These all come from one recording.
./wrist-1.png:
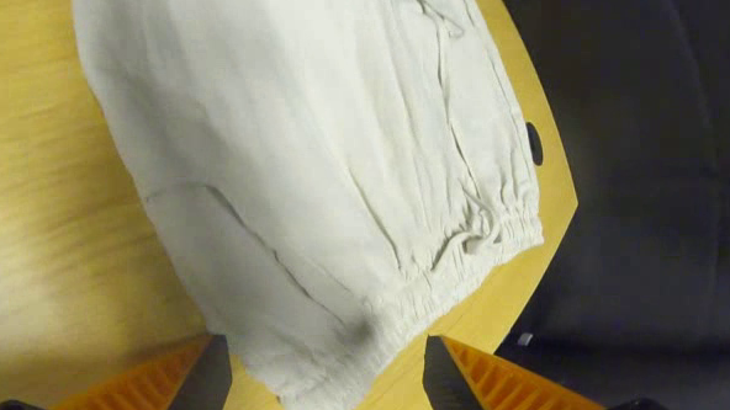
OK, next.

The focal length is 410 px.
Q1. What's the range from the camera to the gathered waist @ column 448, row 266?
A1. ~0.246 m

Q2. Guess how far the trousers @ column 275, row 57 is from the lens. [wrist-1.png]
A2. ~0.174 m

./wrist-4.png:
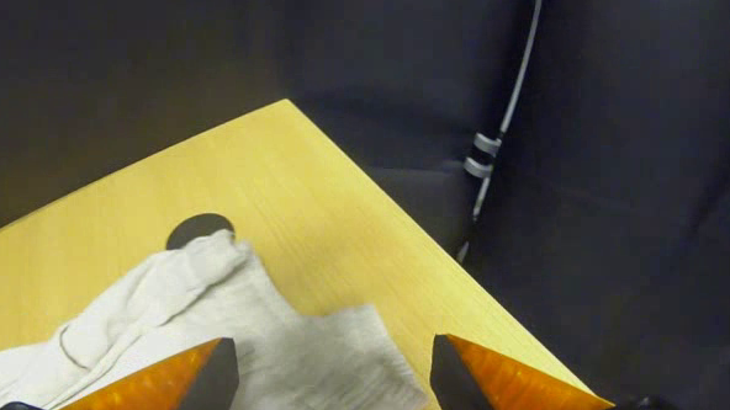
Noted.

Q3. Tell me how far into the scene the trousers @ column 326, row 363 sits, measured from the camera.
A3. ~0.200 m

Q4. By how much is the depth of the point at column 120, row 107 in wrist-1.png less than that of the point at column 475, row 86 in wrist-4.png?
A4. 0.288 m

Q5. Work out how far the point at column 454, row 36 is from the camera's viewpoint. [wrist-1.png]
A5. ~0.309 m

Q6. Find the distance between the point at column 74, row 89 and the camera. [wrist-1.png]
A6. ~0.115 m

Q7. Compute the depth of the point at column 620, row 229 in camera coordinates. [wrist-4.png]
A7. ~0.366 m

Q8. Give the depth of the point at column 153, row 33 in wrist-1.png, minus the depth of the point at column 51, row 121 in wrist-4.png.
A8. -0.107 m

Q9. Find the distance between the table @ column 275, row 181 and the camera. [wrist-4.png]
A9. ~0.313 m

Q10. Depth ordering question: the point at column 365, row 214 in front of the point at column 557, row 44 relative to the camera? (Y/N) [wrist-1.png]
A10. Y

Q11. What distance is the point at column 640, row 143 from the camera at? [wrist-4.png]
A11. ~0.310 m

